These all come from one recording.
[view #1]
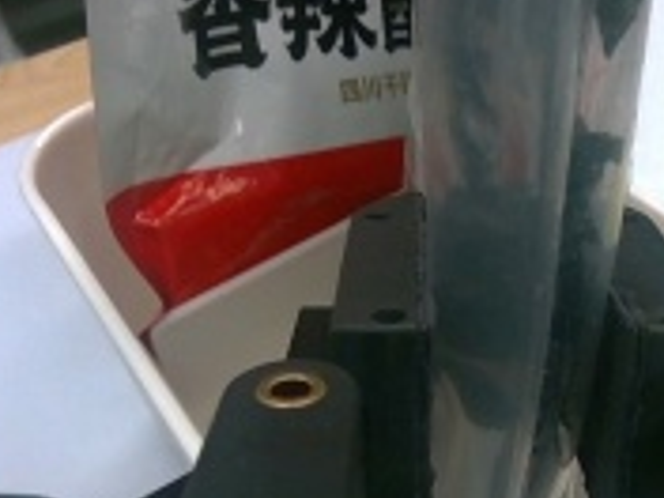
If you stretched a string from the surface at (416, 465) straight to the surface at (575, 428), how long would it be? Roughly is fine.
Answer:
0.02 metres
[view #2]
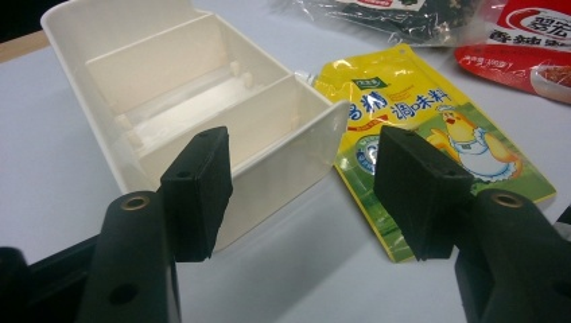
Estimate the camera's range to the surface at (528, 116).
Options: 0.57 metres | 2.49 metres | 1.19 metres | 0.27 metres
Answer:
0.27 metres
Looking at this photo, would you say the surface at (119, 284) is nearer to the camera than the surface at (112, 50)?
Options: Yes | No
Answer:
Yes
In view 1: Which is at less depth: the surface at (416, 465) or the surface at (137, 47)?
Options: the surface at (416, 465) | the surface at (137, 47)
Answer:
the surface at (416, 465)
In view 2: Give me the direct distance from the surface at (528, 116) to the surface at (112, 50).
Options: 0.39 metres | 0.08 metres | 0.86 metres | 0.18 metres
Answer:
0.39 metres
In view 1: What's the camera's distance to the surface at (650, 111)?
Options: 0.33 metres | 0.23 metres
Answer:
0.33 metres
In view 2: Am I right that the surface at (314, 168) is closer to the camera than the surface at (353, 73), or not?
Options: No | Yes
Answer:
Yes
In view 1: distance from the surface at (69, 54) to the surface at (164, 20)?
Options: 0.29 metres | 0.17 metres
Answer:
0.29 metres
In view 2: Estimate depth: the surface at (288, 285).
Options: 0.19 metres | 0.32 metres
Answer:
0.19 metres
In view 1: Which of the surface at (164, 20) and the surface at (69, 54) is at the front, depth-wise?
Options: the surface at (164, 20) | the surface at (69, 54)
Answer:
the surface at (164, 20)
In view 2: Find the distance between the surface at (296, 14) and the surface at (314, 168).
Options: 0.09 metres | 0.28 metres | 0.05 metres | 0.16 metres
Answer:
0.28 metres
